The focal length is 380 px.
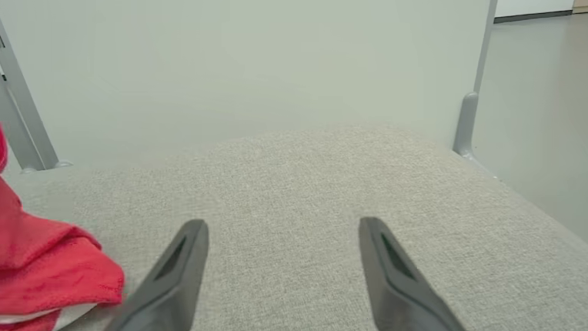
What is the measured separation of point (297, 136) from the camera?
48.6cm

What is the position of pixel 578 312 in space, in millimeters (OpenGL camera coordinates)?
(177, -92, -235)

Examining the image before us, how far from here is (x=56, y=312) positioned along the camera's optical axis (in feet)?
0.68

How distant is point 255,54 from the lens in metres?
0.78

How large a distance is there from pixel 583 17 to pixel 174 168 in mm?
4159

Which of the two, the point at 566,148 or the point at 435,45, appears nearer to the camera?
the point at 435,45

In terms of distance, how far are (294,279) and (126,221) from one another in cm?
15.9

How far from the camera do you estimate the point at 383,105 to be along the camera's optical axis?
3.014 feet

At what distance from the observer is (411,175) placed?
38.3 centimetres

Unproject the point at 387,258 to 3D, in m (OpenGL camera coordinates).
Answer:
(0.022, -0.022, -0.089)

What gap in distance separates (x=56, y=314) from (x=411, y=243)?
243 mm

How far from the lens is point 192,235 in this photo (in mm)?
98

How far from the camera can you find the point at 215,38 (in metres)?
0.74

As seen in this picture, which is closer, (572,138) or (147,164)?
(147,164)

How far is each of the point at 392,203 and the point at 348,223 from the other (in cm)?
5.0

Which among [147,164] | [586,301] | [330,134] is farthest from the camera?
[330,134]

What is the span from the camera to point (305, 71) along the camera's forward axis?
32.47 inches

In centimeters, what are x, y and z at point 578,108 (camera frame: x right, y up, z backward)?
(130.6, 25.7, -183.2)

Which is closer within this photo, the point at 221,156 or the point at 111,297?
the point at 111,297

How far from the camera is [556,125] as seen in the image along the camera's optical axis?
168.3 centimetres

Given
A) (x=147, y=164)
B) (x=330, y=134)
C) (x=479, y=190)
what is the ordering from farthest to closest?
1. (x=330, y=134)
2. (x=147, y=164)
3. (x=479, y=190)

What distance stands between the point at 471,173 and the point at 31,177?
1.588 feet

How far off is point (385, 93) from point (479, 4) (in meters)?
0.27
